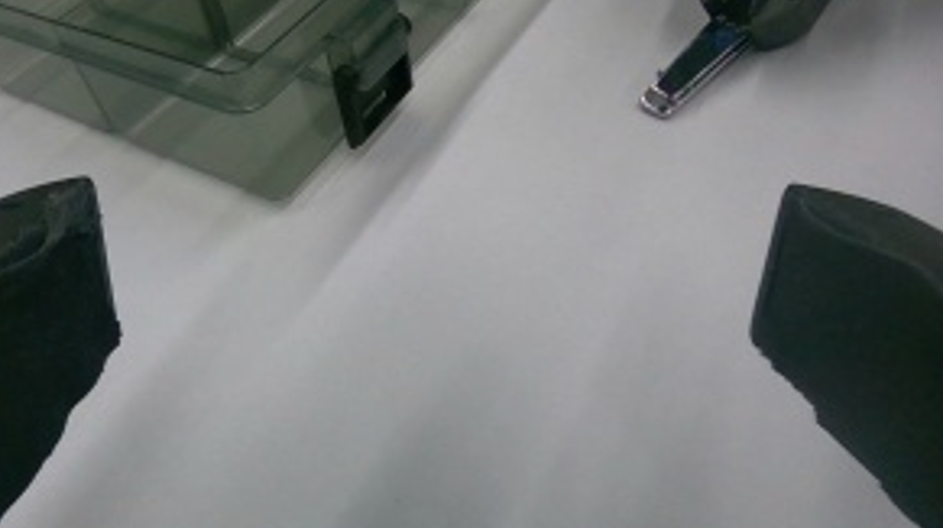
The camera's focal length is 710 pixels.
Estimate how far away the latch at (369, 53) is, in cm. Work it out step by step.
True size ≈ 3.3 cm
Endpoints: (369, 1), (369, 134)
Size in pixels = 134 − 1 = 133 px
Depth = focal length × true size / size in pixels = 710 × 3.3 / 133 = 17.6 cm
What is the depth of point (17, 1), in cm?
23.1
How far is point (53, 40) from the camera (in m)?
0.179
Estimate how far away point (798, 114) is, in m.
0.178
